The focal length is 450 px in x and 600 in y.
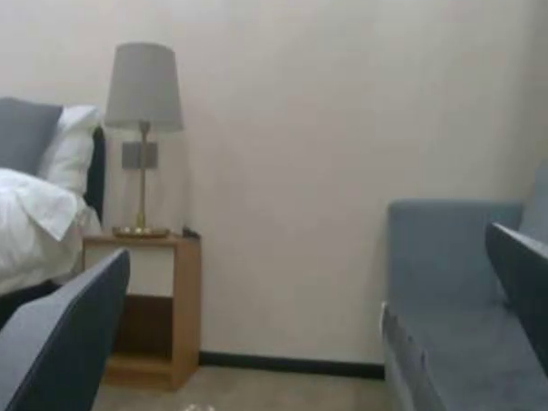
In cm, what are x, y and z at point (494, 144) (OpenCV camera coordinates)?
(93.3, -19.4, 187.9)

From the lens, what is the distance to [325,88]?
6.489 feet

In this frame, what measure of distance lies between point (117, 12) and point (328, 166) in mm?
1146

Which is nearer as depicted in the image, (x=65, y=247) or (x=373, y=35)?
(x=65, y=247)

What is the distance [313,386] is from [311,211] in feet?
1.83

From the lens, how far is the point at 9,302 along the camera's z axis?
1.44 meters

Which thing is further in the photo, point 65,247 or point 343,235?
point 343,235

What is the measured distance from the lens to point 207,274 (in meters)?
2.04

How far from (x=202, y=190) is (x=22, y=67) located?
3.393ft

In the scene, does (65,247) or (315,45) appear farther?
(315,45)

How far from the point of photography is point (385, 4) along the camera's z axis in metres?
1.94

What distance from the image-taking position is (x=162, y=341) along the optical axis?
2.01 m

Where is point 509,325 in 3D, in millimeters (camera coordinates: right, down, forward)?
(649, 247, 1228)

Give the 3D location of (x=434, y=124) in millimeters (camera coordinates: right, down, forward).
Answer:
(690, -262, 1913)

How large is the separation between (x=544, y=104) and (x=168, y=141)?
164.3cm

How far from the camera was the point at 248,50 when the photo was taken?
2.03m

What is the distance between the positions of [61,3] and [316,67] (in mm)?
1272

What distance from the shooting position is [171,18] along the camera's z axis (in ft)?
6.82

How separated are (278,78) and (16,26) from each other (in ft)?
4.37

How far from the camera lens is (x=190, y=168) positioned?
2065 mm

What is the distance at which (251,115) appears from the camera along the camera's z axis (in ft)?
6.65
